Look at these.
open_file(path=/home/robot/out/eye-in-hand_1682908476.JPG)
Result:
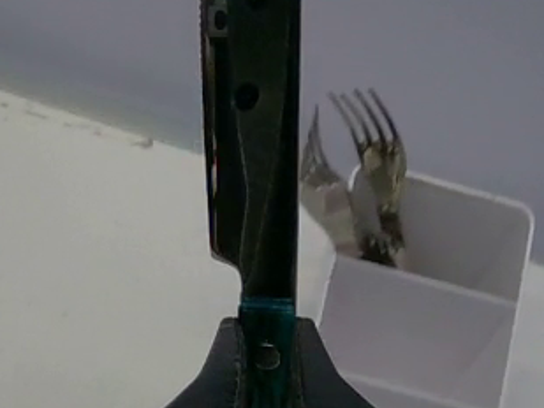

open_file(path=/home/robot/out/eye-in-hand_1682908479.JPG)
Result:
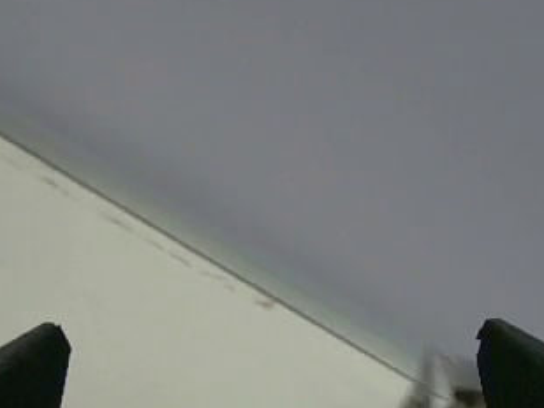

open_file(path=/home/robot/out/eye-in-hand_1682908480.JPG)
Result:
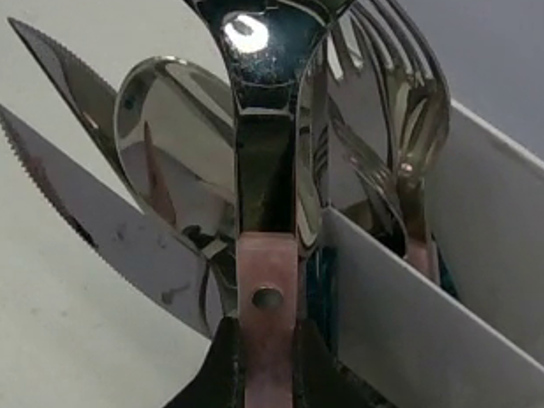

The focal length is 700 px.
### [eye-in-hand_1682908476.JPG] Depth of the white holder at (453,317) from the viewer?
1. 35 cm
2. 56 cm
1.

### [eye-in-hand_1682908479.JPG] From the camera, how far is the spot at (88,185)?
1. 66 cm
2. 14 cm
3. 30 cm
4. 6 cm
1.

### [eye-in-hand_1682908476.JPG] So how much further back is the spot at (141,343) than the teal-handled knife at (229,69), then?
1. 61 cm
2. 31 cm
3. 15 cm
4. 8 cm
2.

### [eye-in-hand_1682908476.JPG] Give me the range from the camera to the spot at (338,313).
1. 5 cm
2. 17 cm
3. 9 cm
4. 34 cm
4.

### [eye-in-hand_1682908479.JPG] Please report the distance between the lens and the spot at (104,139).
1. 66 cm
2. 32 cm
1.

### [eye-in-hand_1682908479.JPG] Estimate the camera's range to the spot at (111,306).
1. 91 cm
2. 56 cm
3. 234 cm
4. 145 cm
2.

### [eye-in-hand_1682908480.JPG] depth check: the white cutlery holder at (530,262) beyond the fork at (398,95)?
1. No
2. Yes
2.

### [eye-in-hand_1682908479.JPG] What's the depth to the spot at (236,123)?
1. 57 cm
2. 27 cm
1.

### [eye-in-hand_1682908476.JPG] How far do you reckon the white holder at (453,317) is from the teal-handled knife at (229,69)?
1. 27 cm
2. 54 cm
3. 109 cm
1.

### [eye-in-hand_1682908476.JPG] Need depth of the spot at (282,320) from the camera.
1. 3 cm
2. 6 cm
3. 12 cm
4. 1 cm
3.

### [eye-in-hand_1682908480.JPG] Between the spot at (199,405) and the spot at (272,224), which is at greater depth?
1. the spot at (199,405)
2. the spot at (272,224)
2.

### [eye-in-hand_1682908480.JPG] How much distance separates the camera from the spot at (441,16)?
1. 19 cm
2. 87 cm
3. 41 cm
3.

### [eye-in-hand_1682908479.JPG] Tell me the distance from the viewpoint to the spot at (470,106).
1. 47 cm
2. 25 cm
1.

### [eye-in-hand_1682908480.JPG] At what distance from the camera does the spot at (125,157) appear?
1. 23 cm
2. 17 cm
2.

